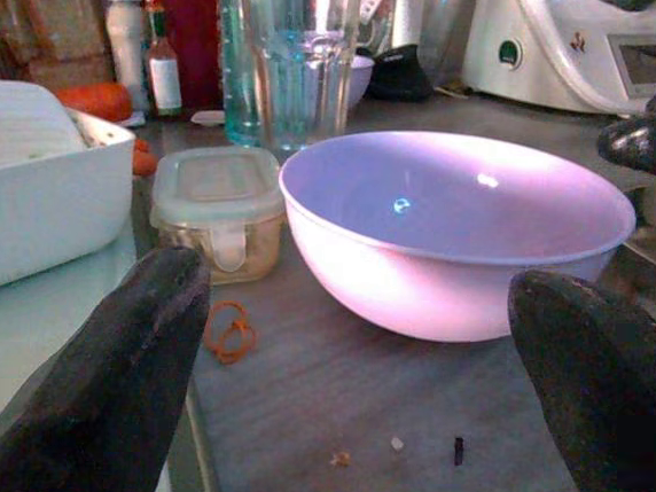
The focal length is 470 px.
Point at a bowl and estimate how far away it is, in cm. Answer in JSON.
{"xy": [416, 226], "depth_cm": 25.3}
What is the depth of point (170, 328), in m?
0.07
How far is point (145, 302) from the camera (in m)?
0.07
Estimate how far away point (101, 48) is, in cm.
46.6
